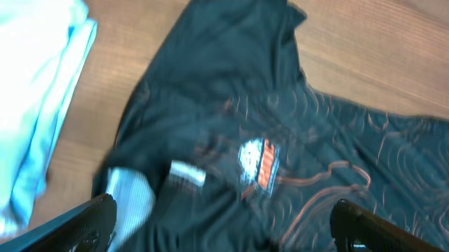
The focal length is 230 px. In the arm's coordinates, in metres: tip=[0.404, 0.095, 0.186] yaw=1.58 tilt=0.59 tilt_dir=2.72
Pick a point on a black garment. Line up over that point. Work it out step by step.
Black garment: at (223, 98)
Where the gripper would land: (182, 164)
Gap right in the picture ≈ 0.052 m
Gap up in the picture ≈ 0.086 m
Picture right, in the arm's axes = (cos(yaw), sin(yaw)) = (cos(1.58), sin(1.58)) = (-0.009, 1.000)
Picture up, in the arm's axes = (-sin(yaw), cos(yaw)) = (-1.000, -0.009)
Move = gap right * picture right + gap up * picture up = 0.052 * (-0.009, 1.000) + 0.086 * (-1.000, -0.009) = (-0.086, 0.051) m
Goal = tip + move = (0.404, 0.095) + (-0.086, 0.051) = (0.318, 0.146) m
Distance to move = sqrt((-0.086)^2 + 0.051^2) = 0.100 m
Lined up before the move (within 0.02 m)? 0.100 >= 0.02, so no
